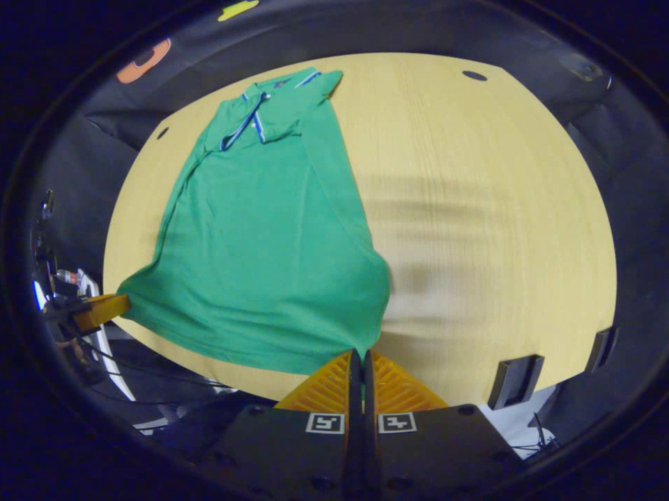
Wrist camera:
### If I'm looking through this camera, how far away is the spot at column 430, row 153?
approximately 22.1 cm

### The spot at column 541, row 335 to the spot at column 430, row 153, how far?
approximately 27.0 cm

### The spot at column 447, row 152: less than 50 cm from camera? Answer yes or no.
yes

### Work out how far the spot at column 229, row 175 is from the camera's viewpoint.
approximately 28.0 cm

### is the camera less than 7 cm away from the spot at column 541, row 335
Answer yes or no.
no

### Which is more close to camera, the spot at column 311, row 419 or the spot at column 392, row 183?
the spot at column 311, row 419

### Estimate the camera's range to the spot at column 447, row 229.
approximately 19.7 cm

### how far away is the spot at column 392, row 183 from the spot at column 311, row 419
approximately 23.4 cm

